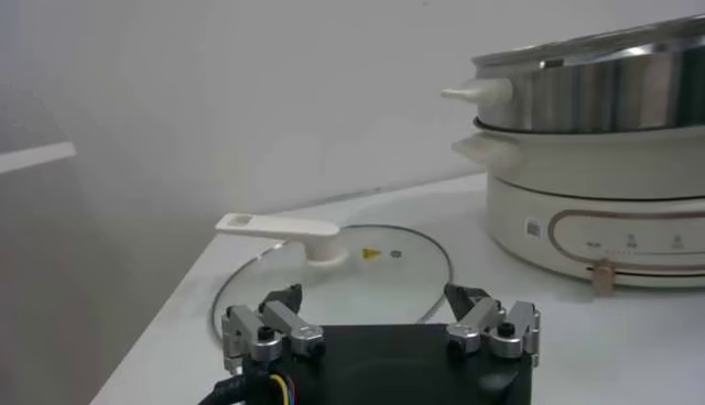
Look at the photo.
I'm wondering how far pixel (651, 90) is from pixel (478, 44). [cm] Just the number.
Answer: 43.4
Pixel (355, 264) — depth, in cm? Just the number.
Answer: 43.2
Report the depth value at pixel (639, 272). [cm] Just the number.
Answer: 30.3
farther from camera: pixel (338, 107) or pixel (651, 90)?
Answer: pixel (338, 107)
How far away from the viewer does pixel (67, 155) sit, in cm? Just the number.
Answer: 44.5
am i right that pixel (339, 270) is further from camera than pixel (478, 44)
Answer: no
